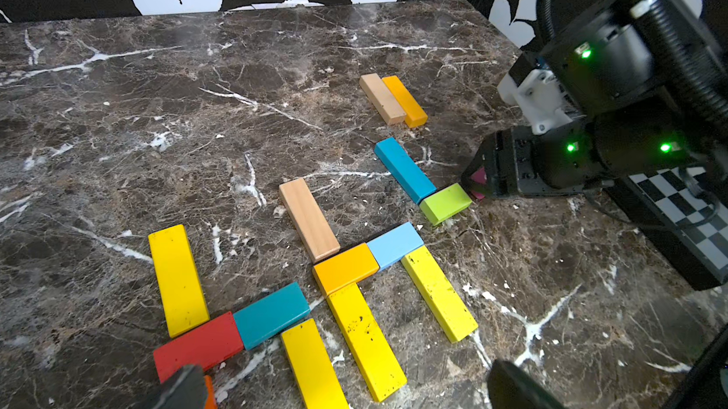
- lateral move to align with the lime brick: right: 12.4 cm
- the lime brick forward distance from tips along the approach axis: 25.2 cm
